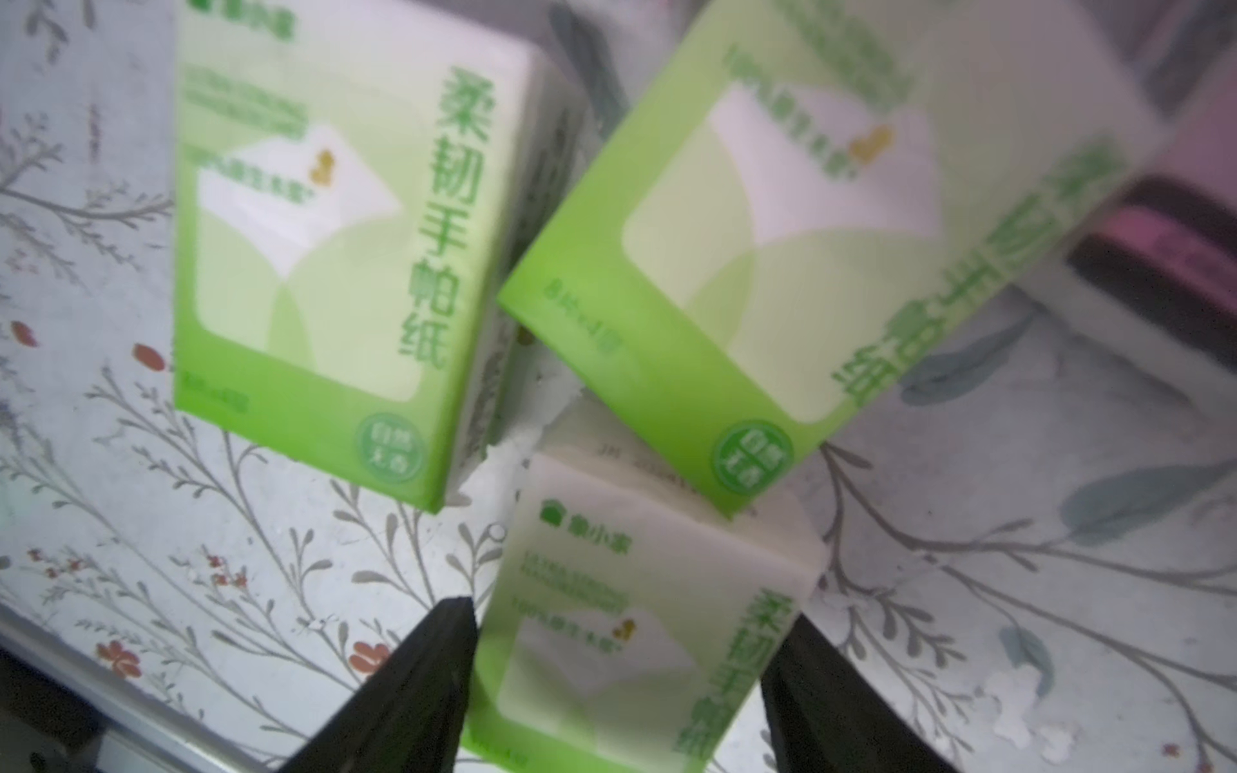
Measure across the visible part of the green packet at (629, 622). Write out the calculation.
Physical span ≈ 5.0 cm
Edges: (502, 558), (753, 686)
Apparent span = sqrt((753 - 502)^2 + (686 - 558)^2) = 282 px
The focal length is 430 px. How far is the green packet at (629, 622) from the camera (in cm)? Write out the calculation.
Depth = focal length * physical span / apparent span = 430 * 5.0 / 282 = 7.6 cm
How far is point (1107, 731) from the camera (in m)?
0.10
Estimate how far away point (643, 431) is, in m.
0.07
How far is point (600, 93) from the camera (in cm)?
8.2
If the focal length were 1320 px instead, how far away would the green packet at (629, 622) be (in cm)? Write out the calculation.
Depth = focal length * physical span / apparent span = 1320 * 5.0 / 282 = 23.4 cm
